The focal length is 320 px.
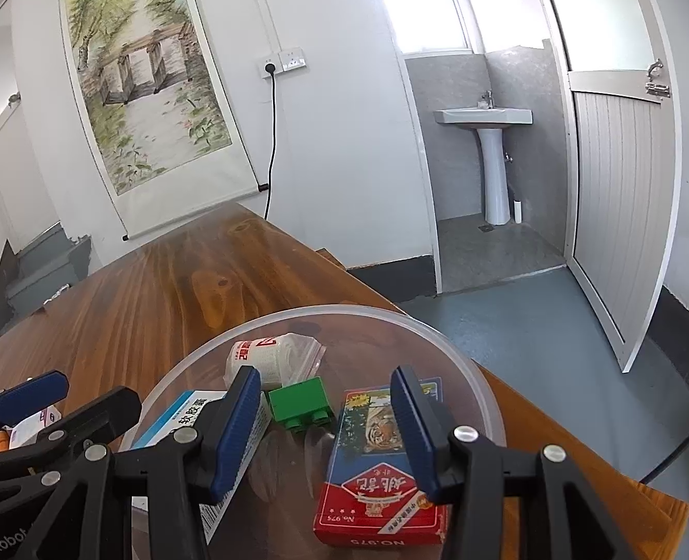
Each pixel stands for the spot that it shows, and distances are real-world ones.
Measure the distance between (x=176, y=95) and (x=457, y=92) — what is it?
1.681 meters

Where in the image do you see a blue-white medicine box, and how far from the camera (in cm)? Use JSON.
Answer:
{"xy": [185, 412], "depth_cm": 17.0}

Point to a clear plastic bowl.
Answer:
(485,404)

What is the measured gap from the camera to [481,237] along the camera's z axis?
190.7cm

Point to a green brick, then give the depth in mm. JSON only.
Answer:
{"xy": [301, 402], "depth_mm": 166}

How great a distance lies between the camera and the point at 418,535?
98 mm

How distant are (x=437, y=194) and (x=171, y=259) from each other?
1927 mm

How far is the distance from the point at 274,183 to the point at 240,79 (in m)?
0.452

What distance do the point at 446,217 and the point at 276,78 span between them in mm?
1572

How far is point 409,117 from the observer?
1102mm

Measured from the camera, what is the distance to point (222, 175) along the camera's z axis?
3.899 ft

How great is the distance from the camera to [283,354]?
19.9cm

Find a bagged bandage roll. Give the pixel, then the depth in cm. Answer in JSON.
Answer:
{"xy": [268, 355], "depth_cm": 19.7}

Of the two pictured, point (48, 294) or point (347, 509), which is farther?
point (48, 294)

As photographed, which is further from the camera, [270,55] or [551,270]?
[551,270]

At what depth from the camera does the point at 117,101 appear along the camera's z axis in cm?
97.1

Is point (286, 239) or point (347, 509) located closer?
point (347, 509)

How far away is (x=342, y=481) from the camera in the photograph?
13.1cm

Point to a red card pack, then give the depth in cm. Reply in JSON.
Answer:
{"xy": [379, 467], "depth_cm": 13.1}

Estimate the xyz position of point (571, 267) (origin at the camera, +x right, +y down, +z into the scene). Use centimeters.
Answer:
(117.8, -7.5, 134.4)

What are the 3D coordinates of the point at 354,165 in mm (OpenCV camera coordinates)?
(41, -446, 1190)

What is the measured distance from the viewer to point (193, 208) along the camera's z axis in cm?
125.2
